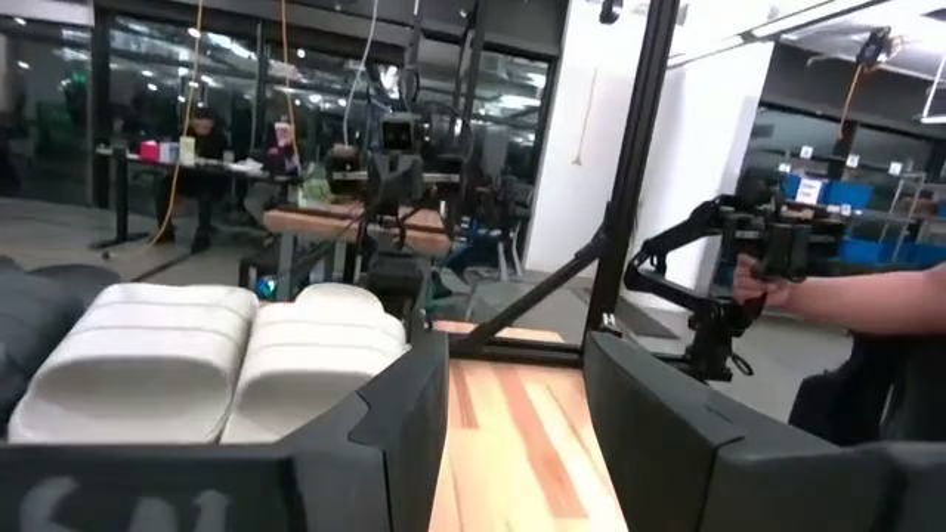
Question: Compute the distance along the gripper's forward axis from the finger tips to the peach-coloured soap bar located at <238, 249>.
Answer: peach-coloured soap bar not visible

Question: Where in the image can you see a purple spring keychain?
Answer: not in this picture

